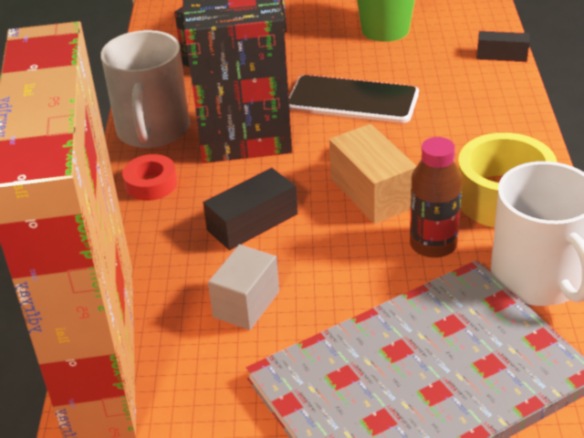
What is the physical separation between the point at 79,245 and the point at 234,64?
39.7 cm

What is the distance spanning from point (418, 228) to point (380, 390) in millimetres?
190

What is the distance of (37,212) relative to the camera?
0.679 metres

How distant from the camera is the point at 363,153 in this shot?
1.034 metres

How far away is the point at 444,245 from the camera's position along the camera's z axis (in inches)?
38.52

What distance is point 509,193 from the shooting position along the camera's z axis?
3.082 ft

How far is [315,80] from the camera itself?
122.4 centimetres

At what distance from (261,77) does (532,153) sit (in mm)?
289

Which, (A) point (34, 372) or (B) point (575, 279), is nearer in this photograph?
(B) point (575, 279)

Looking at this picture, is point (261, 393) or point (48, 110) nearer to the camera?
point (48, 110)

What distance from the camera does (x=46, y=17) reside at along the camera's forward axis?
119.13 inches

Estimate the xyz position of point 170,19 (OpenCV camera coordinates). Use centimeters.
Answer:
(-16.4, -26.8, 137.4)

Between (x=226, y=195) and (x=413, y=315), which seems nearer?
(x=413, y=315)

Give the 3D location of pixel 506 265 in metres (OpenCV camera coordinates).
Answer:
(0.194, 0.042, 0.924)

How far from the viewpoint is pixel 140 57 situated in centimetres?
117.0

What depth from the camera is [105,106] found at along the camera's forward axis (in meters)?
2.646

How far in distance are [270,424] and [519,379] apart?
0.210 m
